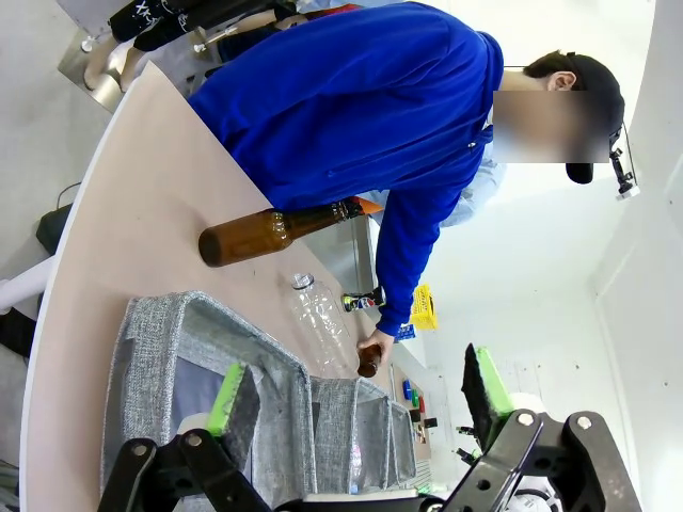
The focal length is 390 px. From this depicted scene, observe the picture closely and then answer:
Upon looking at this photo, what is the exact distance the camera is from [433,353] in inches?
148.92

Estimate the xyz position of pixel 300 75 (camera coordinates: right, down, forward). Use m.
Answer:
(-0.061, -0.267, 0.502)

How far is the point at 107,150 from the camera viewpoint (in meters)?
0.340

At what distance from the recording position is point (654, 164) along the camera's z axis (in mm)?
1763

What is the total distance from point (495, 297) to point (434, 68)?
3.429m

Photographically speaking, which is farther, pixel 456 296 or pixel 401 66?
pixel 456 296

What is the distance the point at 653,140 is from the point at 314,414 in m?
2.413

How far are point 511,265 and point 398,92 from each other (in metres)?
2.847

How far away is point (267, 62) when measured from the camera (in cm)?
50.1

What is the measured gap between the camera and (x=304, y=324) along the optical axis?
0.733m

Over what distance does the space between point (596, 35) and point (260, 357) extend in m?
2.129

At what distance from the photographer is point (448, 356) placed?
3710 millimetres

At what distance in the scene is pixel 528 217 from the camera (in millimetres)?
2459

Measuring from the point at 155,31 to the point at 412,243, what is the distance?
1.228m

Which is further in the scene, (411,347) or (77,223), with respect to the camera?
(411,347)

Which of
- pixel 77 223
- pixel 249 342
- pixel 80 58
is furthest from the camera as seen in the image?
pixel 80 58

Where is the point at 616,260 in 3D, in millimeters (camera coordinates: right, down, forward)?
(2325, -17, 2703)

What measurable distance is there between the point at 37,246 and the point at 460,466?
12.075 ft

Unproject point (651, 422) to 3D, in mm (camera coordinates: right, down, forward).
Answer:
(2584, 1342, 2265)

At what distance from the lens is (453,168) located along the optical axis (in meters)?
0.708

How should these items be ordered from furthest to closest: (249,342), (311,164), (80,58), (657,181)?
(657,181) → (80,58) → (311,164) → (249,342)

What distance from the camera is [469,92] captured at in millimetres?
557

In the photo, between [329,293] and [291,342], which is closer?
[291,342]
